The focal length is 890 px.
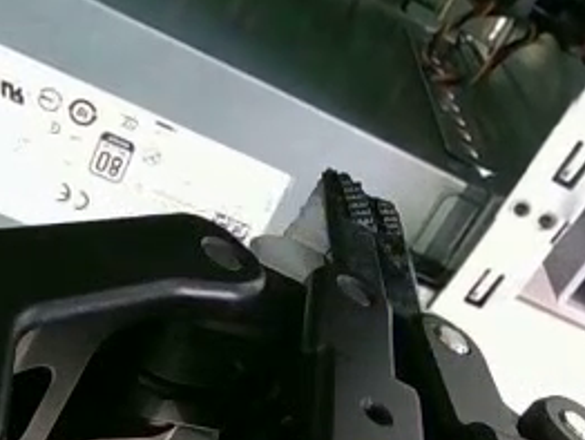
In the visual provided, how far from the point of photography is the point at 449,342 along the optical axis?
0.125m

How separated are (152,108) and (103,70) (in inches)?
0.56

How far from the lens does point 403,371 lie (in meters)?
0.121

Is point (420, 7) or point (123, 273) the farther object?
point (420, 7)

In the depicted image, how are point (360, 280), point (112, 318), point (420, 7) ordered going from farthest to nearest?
point (420, 7) > point (360, 280) > point (112, 318)

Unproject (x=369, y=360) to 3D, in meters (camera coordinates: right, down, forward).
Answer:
(0.009, 0.017, 0.104)

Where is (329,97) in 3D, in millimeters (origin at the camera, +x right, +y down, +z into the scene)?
(9, -31, 225)

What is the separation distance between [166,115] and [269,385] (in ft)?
0.381

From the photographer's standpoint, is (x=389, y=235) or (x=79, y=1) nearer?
(x=389, y=235)

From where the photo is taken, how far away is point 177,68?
210 mm

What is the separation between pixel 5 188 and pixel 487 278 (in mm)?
123

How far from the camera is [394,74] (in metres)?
0.272

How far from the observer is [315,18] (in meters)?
0.286

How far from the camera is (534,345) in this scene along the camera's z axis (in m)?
0.434

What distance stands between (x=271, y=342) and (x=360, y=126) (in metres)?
0.113

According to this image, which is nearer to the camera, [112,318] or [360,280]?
[112,318]

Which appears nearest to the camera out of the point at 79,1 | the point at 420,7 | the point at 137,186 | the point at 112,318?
the point at 112,318

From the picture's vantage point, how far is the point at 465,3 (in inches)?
12.33

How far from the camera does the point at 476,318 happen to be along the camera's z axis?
0.223m

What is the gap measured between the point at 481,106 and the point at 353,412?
20.6 cm

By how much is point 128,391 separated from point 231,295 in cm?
1.8

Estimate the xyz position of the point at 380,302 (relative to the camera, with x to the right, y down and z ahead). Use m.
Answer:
(0.013, 0.012, 0.128)

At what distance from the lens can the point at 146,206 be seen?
0.226 metres
